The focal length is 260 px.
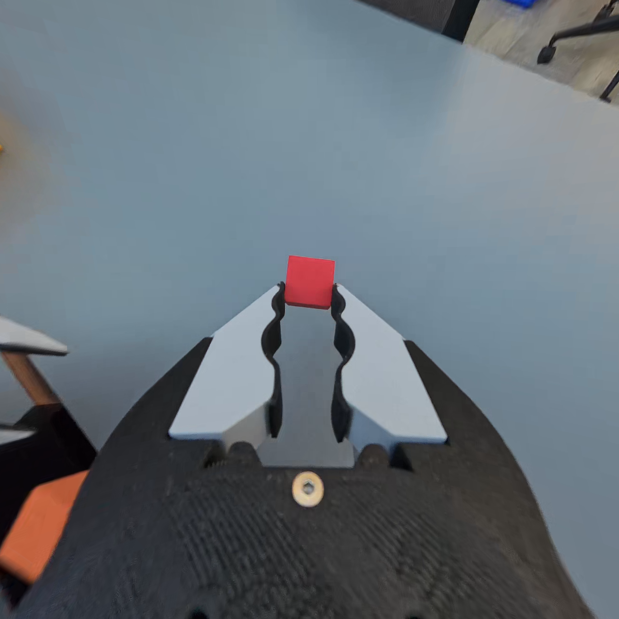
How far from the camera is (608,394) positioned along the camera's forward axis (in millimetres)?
198

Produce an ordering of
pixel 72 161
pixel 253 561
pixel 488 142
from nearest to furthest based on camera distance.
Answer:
pixel 253 561 → pixel 488 142 → pixel 72 161

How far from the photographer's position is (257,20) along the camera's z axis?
0.36m

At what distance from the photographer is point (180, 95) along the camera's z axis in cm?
33.6

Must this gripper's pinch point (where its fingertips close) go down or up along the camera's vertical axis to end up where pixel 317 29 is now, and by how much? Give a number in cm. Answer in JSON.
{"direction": "up", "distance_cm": 35.4}

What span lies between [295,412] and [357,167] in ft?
0.84

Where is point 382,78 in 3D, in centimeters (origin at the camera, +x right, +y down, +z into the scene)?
(8.7, -27.4, 30.8)

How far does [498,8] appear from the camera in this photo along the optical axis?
1419 mm

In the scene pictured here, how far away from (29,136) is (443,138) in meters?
0.52

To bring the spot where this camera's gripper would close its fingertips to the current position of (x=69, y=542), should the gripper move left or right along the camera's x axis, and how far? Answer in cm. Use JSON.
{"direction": "left", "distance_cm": 4.3}

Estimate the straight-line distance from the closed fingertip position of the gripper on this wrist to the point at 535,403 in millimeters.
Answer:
203

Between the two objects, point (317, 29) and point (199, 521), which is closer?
point (199, 521)

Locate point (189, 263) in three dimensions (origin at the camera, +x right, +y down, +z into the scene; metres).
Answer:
(-0.125, -0.047, 0.270)

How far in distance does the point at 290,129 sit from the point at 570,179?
29.1cm

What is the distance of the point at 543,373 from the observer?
208mm

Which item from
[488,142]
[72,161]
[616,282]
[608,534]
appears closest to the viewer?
[608,534]

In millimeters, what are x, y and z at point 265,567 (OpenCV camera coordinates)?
(-7, 40, 41)

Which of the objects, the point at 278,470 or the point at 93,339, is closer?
the point at 278,470

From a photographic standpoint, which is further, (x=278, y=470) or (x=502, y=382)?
(x=502, y=382)

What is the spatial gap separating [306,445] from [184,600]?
0.19 m

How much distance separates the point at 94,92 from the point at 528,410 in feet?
2.02

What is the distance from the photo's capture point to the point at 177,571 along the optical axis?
0.04 metres

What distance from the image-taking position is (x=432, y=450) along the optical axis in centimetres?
6.0

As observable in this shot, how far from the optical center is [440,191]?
0.26 meters

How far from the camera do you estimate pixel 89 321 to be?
0.867ft

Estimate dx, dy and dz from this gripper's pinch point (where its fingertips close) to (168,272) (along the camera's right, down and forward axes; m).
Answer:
(-0.147, -0.024, 0.117)

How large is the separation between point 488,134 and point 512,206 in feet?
0.29
